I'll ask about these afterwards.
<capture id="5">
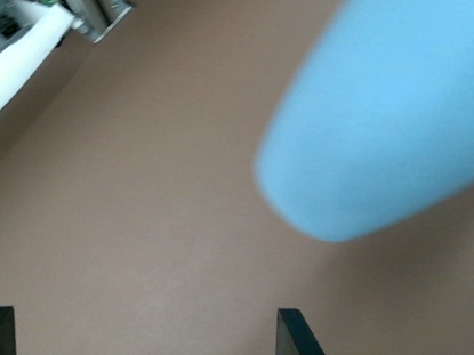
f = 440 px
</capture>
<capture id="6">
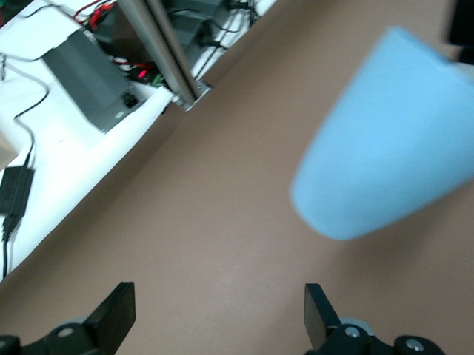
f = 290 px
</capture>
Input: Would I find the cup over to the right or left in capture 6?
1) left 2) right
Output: 2)
